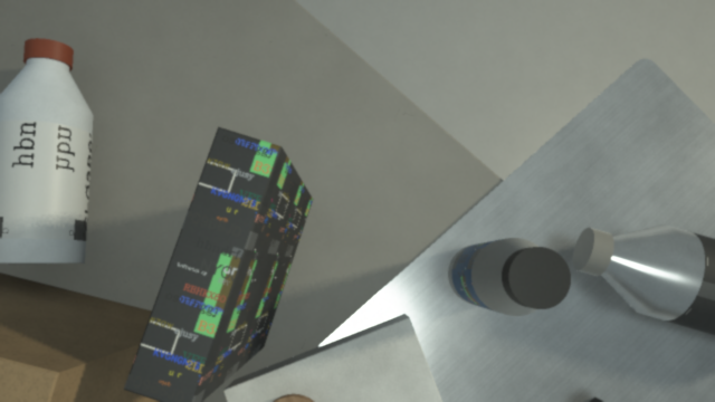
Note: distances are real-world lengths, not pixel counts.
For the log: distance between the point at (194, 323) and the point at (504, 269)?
14.8 cm.
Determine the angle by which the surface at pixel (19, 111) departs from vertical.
88 degrees.
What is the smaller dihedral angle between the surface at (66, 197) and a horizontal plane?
61 degrees.
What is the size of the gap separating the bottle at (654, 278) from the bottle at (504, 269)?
3.8 cm.
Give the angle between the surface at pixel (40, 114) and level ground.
26 degrees.
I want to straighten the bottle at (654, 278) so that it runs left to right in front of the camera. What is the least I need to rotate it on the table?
16 degrees.
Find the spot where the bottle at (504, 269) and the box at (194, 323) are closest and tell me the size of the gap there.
10.9 cm.
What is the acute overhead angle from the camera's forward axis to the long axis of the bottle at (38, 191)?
3 degrees.
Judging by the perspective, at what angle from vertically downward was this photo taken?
7 degrees.
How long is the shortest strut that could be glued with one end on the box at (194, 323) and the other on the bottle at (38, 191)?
10.4 cm.
